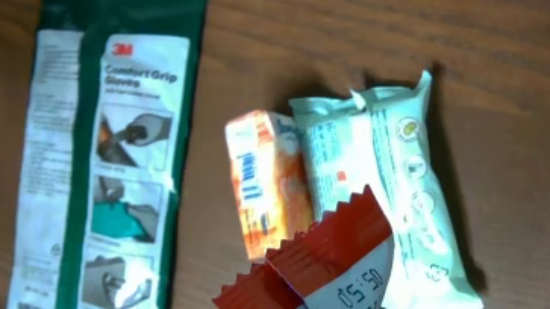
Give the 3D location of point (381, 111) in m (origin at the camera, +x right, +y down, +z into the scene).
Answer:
(0.055, -0.022, 0.250)

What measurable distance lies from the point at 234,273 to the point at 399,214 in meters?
0.121

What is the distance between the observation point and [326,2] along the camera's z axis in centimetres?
29.3

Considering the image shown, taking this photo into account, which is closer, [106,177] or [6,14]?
[106,177]

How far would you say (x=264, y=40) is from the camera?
0.309 metres

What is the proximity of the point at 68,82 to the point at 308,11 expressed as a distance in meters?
0.177

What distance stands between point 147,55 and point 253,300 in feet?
0.912

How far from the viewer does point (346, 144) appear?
0.260 meters

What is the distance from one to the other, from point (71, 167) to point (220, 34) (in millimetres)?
137

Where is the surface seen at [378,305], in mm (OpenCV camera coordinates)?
(18, 26, 83)

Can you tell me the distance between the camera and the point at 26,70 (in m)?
0.389

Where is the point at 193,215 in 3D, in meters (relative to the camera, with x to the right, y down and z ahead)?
(-0.052, 0.040, 0.327)

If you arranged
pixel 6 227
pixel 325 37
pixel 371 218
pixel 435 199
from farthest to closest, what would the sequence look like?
pixel 6 227, pixel 325 37, pixel 435 199, pixel 371 218

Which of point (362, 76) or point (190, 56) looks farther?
point (190, 56)

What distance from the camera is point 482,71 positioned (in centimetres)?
25.5

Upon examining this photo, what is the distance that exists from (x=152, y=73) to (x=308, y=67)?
0.104 metres

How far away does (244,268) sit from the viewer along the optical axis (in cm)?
31.0

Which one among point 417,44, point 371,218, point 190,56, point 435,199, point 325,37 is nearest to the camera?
point 371,218

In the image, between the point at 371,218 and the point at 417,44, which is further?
the point at 417,44

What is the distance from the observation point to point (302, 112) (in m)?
0.285

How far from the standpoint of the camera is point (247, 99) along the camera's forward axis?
1.028ft

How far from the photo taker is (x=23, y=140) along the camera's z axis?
1.278 ft

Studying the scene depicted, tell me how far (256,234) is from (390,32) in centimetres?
13.5
